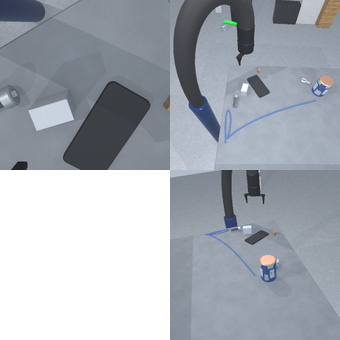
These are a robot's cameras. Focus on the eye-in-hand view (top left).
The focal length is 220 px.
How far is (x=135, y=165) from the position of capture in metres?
0.36

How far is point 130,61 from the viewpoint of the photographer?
315mm

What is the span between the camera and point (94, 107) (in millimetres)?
327

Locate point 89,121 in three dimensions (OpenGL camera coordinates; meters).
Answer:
(0.007, -0.054, -0.332)

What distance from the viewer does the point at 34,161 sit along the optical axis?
1.183 ft

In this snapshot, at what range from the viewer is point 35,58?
317 mm

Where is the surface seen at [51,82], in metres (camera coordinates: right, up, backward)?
(-0.048, 0.004, -0.326)

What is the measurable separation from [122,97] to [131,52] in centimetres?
6.4

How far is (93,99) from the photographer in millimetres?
331

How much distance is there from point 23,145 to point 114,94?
6.49 inches

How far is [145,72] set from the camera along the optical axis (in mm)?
319

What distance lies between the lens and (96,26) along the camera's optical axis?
0.30 m

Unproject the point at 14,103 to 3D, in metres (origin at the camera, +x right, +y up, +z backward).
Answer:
(-0.095, -0.025, -0.306)

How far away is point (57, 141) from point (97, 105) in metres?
0.09

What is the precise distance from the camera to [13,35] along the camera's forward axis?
3.312 ft
